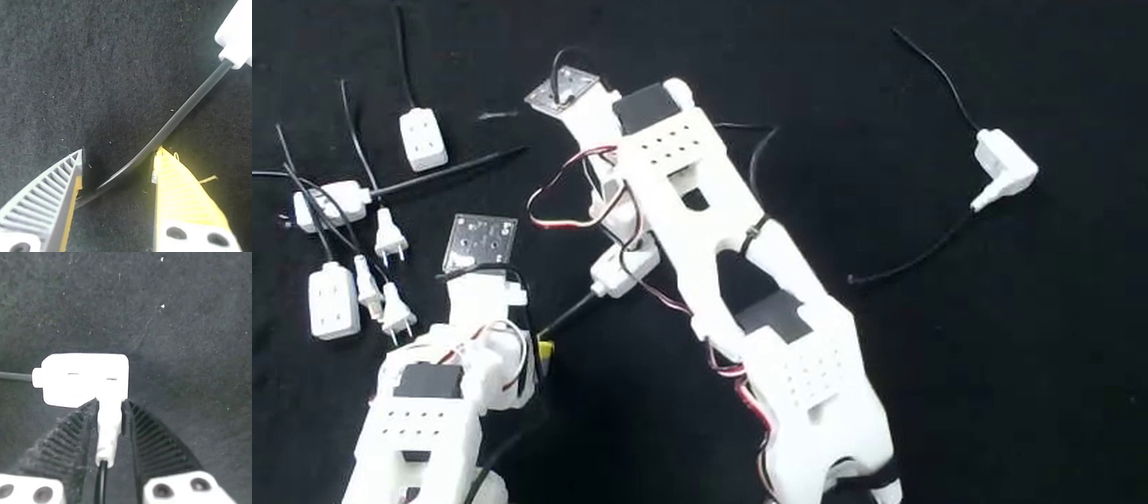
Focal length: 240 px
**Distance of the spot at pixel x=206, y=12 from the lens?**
129 millimetres.

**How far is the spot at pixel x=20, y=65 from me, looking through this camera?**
123 millimetres.

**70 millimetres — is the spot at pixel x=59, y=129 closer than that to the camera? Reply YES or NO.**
NO.

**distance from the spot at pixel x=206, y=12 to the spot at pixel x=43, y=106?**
98 millimetres.

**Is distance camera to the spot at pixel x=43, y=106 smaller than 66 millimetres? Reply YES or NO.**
NO.

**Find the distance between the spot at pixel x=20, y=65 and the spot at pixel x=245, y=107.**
119 millimetres.

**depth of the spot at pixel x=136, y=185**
129 millimetres.

